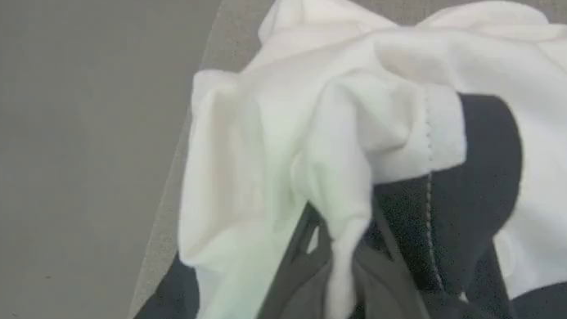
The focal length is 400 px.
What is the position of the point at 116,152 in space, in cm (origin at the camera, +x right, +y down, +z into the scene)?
(-32.5, -1.3, 81.9)

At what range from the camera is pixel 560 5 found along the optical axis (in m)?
0.208

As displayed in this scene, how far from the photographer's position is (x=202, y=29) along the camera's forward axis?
84.4cm

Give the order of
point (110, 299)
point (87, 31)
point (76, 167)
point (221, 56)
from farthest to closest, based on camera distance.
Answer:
1. point (87, 31)
2. point (76, 167)
3. point (110, 299)
4. point (221, 56)

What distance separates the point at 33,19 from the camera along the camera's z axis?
1.090 m

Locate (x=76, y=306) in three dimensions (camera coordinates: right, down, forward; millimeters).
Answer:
(-365, 260, 730)

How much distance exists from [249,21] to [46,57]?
0.897m

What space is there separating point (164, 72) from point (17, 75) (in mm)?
441

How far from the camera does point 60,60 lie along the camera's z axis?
0.988 meters

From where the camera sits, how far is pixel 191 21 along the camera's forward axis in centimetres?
86.8

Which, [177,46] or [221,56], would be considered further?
[177,46]

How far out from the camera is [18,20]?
3.660ft

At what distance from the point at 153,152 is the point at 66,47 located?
0.419 meters

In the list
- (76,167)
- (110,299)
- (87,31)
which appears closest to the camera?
(110,299)

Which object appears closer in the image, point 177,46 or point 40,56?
point 177,46

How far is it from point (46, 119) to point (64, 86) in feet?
0.277

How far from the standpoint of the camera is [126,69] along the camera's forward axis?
2.927ft

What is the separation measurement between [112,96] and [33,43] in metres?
0.350

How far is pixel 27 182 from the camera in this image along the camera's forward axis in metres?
0.888

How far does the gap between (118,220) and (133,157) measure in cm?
12.3

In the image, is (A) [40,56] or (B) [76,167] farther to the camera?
(A) [40,56]

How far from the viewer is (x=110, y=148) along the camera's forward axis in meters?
0.829

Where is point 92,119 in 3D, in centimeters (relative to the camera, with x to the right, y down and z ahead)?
(-39.6, -8.4, 87.9)
